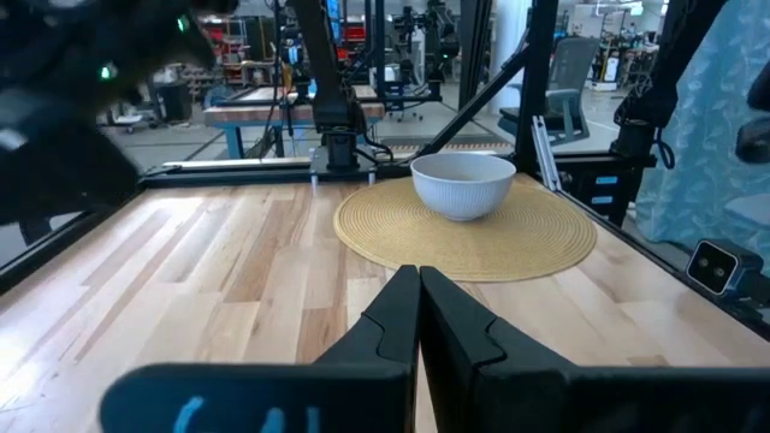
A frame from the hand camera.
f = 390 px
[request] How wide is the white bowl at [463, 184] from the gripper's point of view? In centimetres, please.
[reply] 13.1 cm
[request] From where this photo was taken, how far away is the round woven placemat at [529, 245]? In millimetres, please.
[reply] 507 mm
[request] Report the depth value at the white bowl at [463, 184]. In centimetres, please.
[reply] 51.3 cm
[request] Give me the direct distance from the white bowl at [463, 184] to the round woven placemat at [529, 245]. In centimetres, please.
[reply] 11.7 cm
